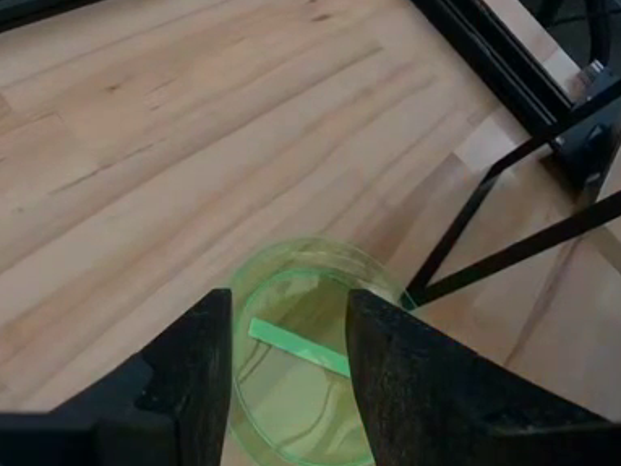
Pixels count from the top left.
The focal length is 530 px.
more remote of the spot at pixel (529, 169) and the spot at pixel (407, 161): spot at pixel (529, 169)
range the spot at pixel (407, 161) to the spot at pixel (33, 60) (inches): 11.5
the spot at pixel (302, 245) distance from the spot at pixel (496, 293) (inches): 7.0
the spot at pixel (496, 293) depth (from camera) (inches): 17.3
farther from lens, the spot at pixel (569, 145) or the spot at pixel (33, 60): spot at pixel (569, 145)
